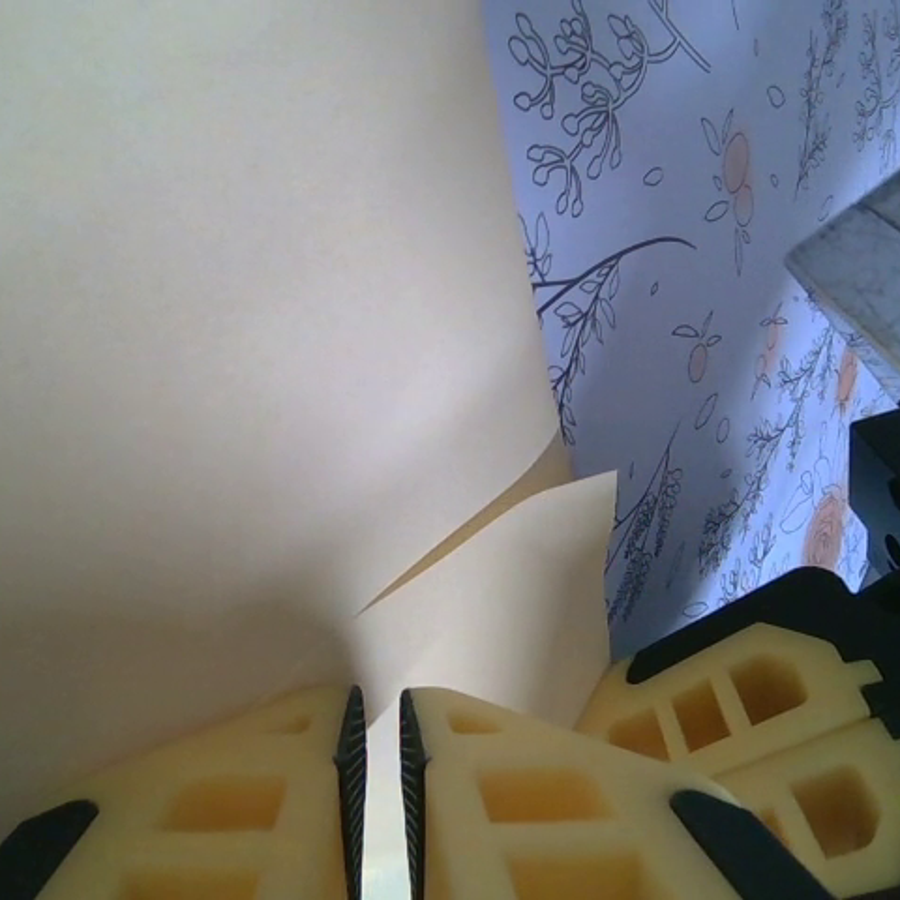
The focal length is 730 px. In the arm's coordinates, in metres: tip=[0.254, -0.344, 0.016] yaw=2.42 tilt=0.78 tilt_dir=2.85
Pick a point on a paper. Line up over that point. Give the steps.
Paper: pixel (137, 338)
Going straight down, the gripper lands at: (364, 708)
Offset right in the picture: about -0.028 m
Offset up in the picture: about 0.049 m
Picture right, in the arm's axes = (cos(yaw), sin(yaw)) = (cos(2.42), sin(2.42)) = (-0.751, 0.661)
Picture up, in the arm's axes = (-sin(yaw), cos(yaw)) = (-0.661, -0.751)
Move = offset right * picture right + offset up * picture up = -0.028 * (-0.751, 0.661) + 0.049 * (-0.661, -0.751) = (-0.011, -0.055) m
Target = tip + move = (0.254, -0.344) + (-0.011, -0.055) = (0.243, -0.399) m
Length of the move = sqrt((-0.011)^2 + (-0.055)^2) = 0.056 m
Lined up before the move (within 0.02 m)? 0.056 >= 0.02, so no
